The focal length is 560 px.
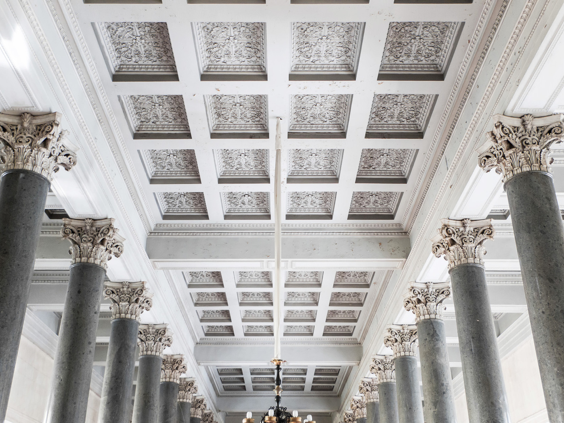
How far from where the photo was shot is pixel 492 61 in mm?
7660

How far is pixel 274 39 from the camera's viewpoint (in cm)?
805

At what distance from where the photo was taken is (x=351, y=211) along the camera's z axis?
1265 centimetres

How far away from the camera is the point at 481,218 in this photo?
31.7 feet

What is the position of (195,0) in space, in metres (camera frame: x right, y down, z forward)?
(-1.18, -2.87, 7.60)

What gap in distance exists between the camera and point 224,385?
1011 inches

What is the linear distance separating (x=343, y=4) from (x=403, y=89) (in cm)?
192

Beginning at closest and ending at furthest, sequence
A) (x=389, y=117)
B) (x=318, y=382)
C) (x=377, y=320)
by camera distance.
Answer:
1. (x=389, y=117)
2. (x=377, y=320)
3. (x=318, y=382)

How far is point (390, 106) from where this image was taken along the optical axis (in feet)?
31.6

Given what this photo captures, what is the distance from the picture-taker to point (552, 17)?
604 cm

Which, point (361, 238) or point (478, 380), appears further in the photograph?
point (361, 238)

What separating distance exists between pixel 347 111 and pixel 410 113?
1124 millimetres

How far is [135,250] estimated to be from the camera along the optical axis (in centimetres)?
1146

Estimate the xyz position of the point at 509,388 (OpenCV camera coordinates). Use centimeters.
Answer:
(676, 528, 1669)

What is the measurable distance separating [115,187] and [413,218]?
6.34m

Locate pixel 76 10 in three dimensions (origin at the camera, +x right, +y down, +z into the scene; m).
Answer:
(-2.78, -2.72, 7.55)

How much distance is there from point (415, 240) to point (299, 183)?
9.24 feet

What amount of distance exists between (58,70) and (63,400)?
4741 millimetres

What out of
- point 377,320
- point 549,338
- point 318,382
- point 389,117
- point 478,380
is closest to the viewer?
point 549,338

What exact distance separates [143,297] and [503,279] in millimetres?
8701

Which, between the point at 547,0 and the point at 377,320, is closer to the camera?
the point at 547,0

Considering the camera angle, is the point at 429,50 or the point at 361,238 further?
the point at 361,238

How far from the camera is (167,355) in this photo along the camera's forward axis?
16716 mm
